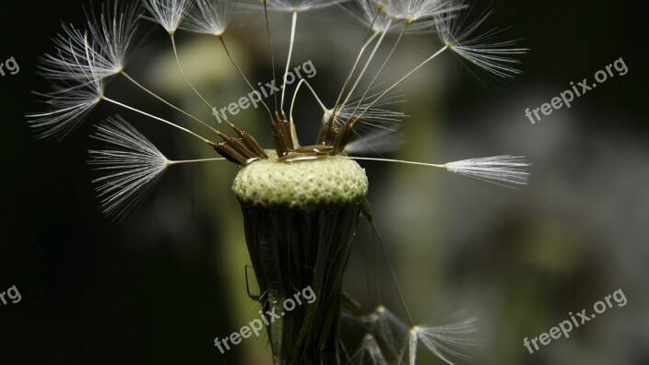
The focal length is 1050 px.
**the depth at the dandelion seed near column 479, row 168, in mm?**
74 millimetres

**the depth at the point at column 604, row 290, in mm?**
105 millimetres

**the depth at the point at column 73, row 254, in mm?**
102 millimetres

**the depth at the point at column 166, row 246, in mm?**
106 millimetres

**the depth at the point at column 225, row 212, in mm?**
96 millimetres

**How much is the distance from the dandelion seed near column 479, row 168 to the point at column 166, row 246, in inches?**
1.6 inches

